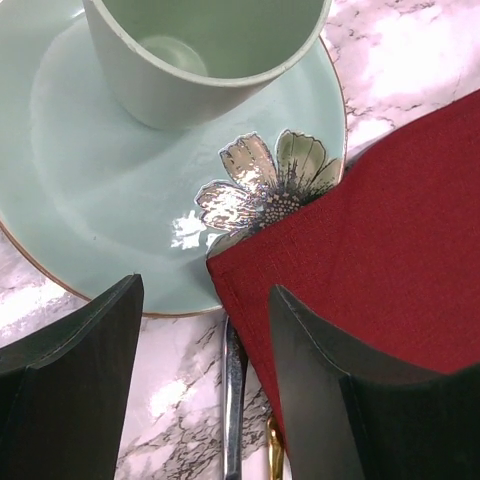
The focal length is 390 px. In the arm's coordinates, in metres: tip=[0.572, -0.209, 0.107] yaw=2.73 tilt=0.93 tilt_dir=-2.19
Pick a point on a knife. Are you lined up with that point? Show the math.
Knife: pixel (234, 400)
Going straight down, the gripper lands at: (175, 283)
Offset right in the image: about 0.038 m
Offset up in the image: about -0.072 m
Image right, in the arm's axes = (cos(yaw), sin(yaw)) = (cos(2.73), sin(2.73)) = (-0.916, 0.400)
Image up, in the arm's axes = (-sin(yaw), cos(yaw)) = (-0.400, -0.916)
Move = offset right * image right + offset up * image up = 0.038 * (-0.916, 0.400) + (-0.072) * (-0.400, -0.916) = (-0.006, 0.081) m
Goal = tip + move = (0.572, -0.209) + (-0.006, 0.081) = (0.566, -0.128) m
Distance to move = sqrt((-0.006)^2 + 0.081^2) = 0.081 m
Lined up (within 0.02 m)? 0.081 >= 0.02, so no
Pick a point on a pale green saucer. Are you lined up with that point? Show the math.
Pale green saucer: pixel (97, 200)
Going straight down, the gripper lands at: (175, 283)
Offset right in the image: about -0.041 m
Offset up in the image: about 0.043 m
Image right, in the arm's axes = (cos(yaw), sin(yaw)) = (cos(2.73), sin(2.73)) = (-0.916, 0.400)
Image up, in the arm's axes = (-sin(yaw), cos(yaw)) = (-0.400, -0.916)
Move = offset right * image right + offset up * image up = -0.041 * (-0.916, 0.400) + 0.043 * (-0.400, -0.916) = (0.020, -0.056) m
Goal = tip + move = (0.572, -0.209) + (0.020, -0.056) = (0.592, -0.265) m
Distance to move = sqrt(0.020^2 + (-0.056)^2) = 0.059 m
Lined up (within 0.02 m)? 0.059 >= 0.02, so no
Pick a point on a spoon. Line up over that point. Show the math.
Spoon: pixel (275, 449)
Going straight down, the gripper lands at: (175, 283)
Offset right in the image: about 0.067 m
Offset up in the image: about -0.107 m
Image right, in the arm's axes = (cos(yaw), sin(yaw)) = (cos(2.73), sin(2.73)) = (-0.916, 0.400)
Image up, in the arm's axes = (-sin(yaw), cos(yaw)) = (-0.400, -0.916)
Move = offset right * image right + offset up * image up = 0.067 * (-0.916, 0.400) + (-0.107) * (-0.400, -0.916) = (-0.019, 0.125) m
Goal = tip + move = (0.572, -0.209) + (-0.019, 0.125) = (0.553, -0.084) m
Distance to move = sqrt((-0.019)^2 + 0.125^2) = 0.126 m
Lined up before the move (within 0.02 m)? 0.126 >= 0.02, so no
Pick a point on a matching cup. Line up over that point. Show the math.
Matching cup: pixel (196, 50)
Going straight down, the gripper lands at: (175, 283)
Offset right in the image: about 0.011 m
Offset up in the image: about 0.127 m
Image right, in the arm's axes = (cos(yaw), sin(yaw)) = (cos(2.73), sin(2.73)) = (-0.916, 0.400)
Image up, in the arm's axes = (-sin(yaw), cos(yaw)) = (-0.400, -0.916)
Move = offset right * image right + offset up * image up = 0.011 * (-0.916, 0.400) + 0.127 * (-0.400, -0.916) = (-0.061, -0.112) m
Goal = tip + move = (0.572, -0.209) + (-0.061, -0.112) = (0.511, -0.321) m
Distance to move = sqrt((-0.061)^2 + (-0.112)^2) = 0.128 m
Lined up before the move (within 0.02 m)? 0.128 >= 0.02, so no
